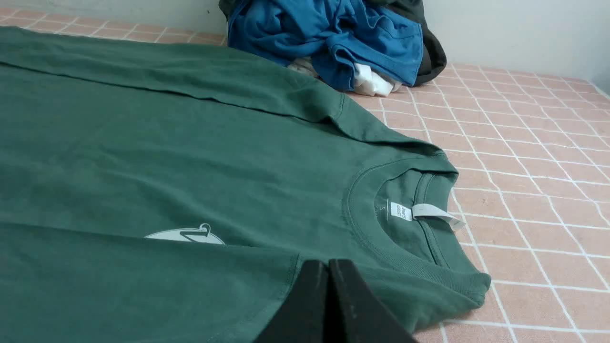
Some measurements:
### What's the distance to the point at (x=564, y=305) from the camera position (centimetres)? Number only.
32.4

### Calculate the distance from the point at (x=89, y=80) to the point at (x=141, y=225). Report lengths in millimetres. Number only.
267

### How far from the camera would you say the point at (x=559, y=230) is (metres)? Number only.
0.396

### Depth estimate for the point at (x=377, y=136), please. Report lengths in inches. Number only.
19.2

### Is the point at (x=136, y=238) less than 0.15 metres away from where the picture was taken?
No.

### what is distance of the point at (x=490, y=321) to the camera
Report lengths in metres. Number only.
0.305

